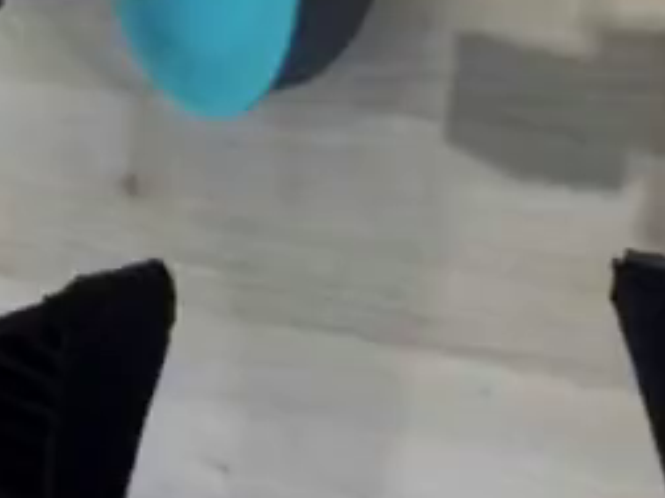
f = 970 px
**Question:** farther from camera: pixel 217,238 or pixel 402,101?
**Answer:** Pixel 217,238

**Question:** What's the distance from my viewpoint to pixel 531,346? Don't use digits.
**Answer:** Thirty-five centimetres

**Question:** Let me check the distance from pixel 563,404 to pixel 157,35. Don't use digits.
**Answer:** Twenty centimetres

**Question:** what depth is pixel 447,1 at
Don't use digits.
**Answer:** Thirty-two centimetres

**Question:** How far would I have to move to get from pixel 402,101 to pixel 447,1 in a straight line? Don't use digits.
**Answer:** Four centimetres

